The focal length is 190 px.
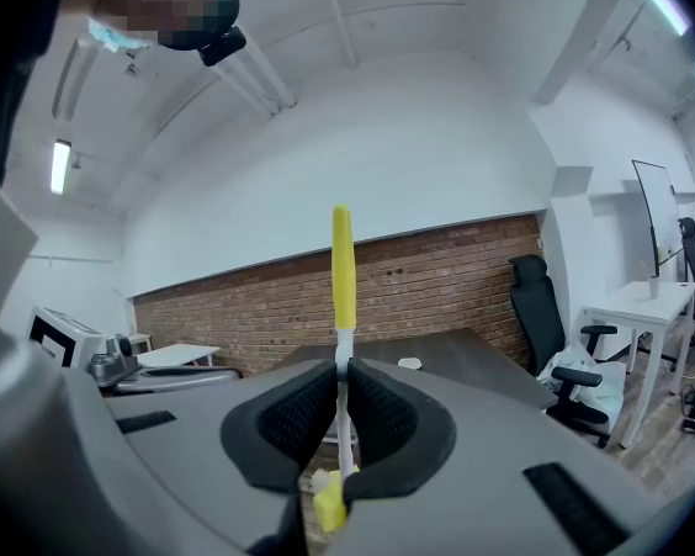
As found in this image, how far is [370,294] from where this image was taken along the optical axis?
123.1cm

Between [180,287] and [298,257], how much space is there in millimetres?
1608

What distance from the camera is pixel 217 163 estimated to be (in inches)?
54.59

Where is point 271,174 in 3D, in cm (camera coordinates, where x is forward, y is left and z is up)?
(124.0, 58.2, 78.5)

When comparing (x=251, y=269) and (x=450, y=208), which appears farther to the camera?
(x=251, y=269)

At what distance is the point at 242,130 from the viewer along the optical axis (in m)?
1.317

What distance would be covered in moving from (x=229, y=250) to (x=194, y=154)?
1417 millimetres

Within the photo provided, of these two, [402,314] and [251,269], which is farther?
[251,269]

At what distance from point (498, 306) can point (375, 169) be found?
3.961 ft

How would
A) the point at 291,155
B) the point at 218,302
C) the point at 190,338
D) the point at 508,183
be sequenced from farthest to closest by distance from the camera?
the point at 190,338 → the point at 218,302 → the point at 291,155 → the point at 508,183

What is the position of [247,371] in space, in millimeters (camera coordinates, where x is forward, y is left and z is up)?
(1489, 909, -862)

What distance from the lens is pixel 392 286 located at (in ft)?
3.924

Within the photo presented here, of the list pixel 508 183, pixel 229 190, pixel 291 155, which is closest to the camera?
pixel 508 183

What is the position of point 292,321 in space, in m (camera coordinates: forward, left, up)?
(1.367, 0.414, -0.329)

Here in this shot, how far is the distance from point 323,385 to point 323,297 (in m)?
1.228

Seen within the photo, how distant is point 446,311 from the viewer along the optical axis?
111.4cm

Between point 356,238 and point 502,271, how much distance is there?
0.991 meters

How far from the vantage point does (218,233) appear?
1372mm

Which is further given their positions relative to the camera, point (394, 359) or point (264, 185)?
point (264, 185)

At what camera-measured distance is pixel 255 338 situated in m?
1.453

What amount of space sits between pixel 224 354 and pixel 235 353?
167 mm

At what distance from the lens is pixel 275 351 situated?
1.410 m

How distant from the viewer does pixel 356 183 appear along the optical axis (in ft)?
3.586
